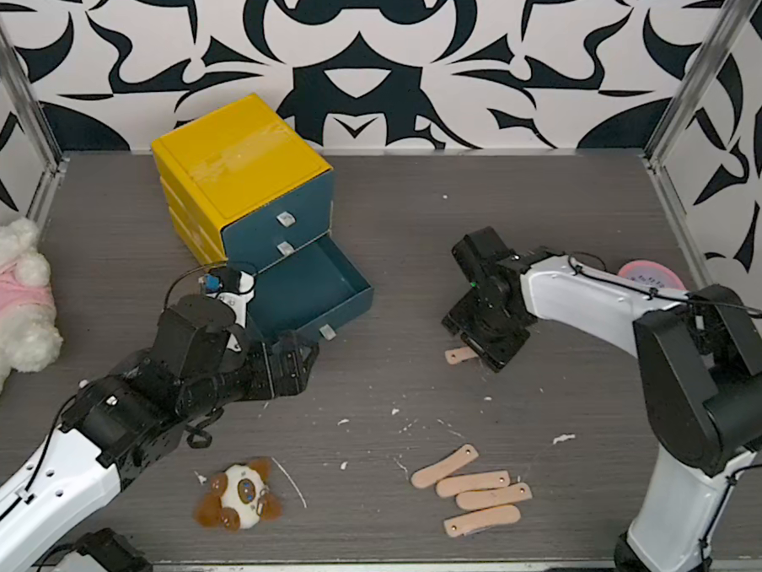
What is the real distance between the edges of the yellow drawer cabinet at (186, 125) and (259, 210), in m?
0.192
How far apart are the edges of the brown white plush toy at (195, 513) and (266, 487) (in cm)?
10.0
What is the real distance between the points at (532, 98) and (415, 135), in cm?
22.6
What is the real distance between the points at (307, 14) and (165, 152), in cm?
33.6
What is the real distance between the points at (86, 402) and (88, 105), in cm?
76.5
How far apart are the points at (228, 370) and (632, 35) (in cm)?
88.0
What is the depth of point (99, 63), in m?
1.108
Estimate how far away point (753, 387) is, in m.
0.518
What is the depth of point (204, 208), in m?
0.860
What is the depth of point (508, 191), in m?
1.204
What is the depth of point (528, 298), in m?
0.698
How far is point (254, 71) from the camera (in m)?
1.126
